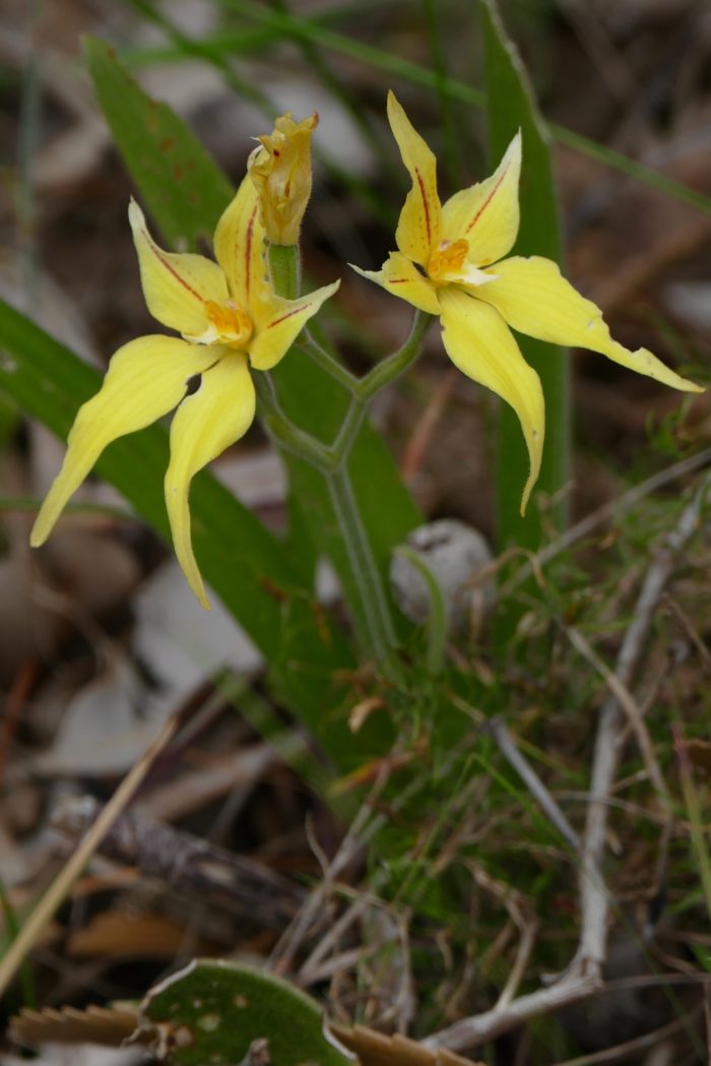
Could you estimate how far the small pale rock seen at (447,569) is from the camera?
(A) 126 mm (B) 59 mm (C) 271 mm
(C) 271 mm

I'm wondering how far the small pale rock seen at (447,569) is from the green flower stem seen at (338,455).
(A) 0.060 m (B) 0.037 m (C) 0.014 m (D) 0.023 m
(B) 0.037 m

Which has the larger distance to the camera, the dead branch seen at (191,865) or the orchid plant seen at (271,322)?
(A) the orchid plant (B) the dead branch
(B) the dead branch

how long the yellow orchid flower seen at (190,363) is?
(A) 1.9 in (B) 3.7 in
(A) 1.9 in

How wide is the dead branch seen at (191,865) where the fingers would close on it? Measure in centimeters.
0.8 cm

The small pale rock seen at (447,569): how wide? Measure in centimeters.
1.5 cm

